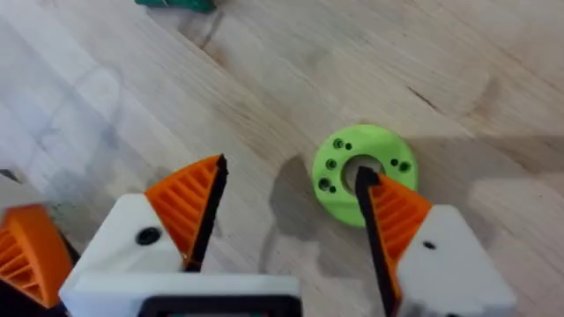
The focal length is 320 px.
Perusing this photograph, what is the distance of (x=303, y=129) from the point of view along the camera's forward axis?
1.014 feet

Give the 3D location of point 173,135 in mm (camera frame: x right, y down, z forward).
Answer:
(-123, -20, 353)

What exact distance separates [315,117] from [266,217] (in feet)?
0.36

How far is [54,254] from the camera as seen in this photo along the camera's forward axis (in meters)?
0.18

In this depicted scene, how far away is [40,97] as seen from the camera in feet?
1.35

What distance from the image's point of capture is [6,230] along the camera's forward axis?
0.18m

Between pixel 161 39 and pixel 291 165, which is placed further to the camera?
pixel 161 39

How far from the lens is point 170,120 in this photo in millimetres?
354

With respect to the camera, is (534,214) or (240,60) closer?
(534,214)

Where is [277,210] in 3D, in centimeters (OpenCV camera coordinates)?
(-0.9, 5.5, 31.6)

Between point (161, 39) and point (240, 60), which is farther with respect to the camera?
point (161, 39)

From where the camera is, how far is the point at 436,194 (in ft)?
0.90

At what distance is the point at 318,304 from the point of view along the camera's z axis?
30.3 cm

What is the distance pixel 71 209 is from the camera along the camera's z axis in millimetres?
394

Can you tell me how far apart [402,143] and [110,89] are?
1.082 ft

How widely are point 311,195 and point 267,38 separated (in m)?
0.16

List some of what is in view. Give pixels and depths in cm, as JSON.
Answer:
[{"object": "green disc", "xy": [352, 150], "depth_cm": 27.6}]

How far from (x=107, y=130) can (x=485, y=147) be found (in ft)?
1.29
